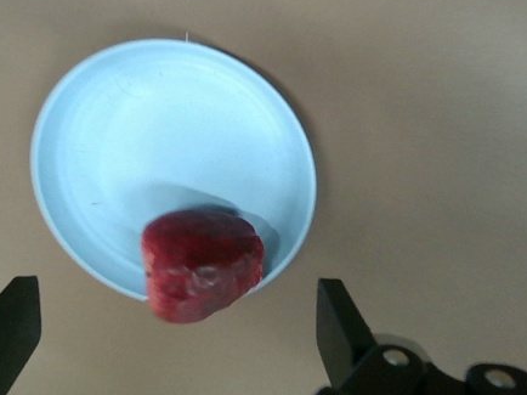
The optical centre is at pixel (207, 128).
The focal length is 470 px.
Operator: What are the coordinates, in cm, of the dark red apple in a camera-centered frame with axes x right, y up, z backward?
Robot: (-0.4, -8.2, -30.3)
